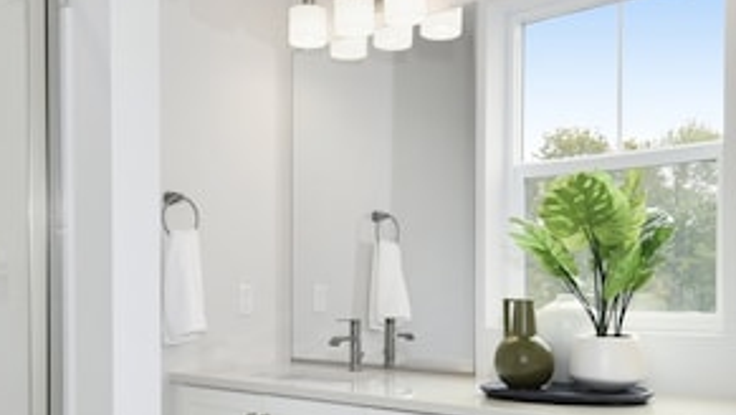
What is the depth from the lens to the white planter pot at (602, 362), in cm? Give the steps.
Edge pixels: (569, 362), (644, 363)
True span across the line of sight ≈ 20.4 cm
Span in the image = sqrt((644 - 569)^2 + (363 - 362)^2) = 75 px
Focal length ≈ 860 px
Distance = focal length * true span / span in the image = 860 * 20.4 / 75 = 233.9 cm
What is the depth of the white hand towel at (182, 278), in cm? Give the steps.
Edge pixels: (178, 229), (186, 339)
True span across the line of sight ≈ 37.9 cm
Span in the image = sqrt((186 - 178)^2 + (339 - 229)^2) = 110 px
Distance = focal length * true span / span in the image = 860 * 37.9 / 110 = 296.3 cm
